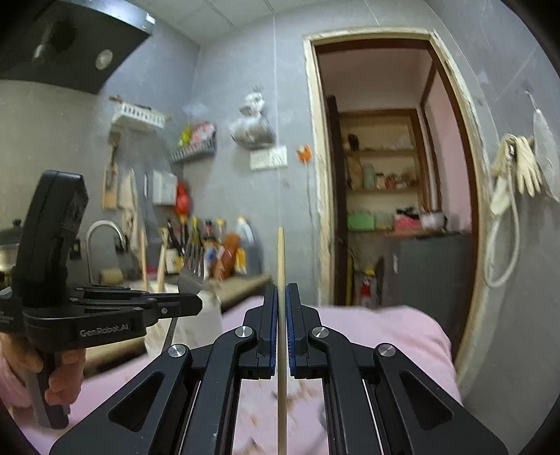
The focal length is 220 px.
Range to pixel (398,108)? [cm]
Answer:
159.7 cm
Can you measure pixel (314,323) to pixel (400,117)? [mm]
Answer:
2282 mm
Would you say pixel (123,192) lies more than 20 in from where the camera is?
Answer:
yes
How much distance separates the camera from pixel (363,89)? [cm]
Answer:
171.0 cm
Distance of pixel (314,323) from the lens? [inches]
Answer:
3.4 in
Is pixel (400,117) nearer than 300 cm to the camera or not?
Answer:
yes
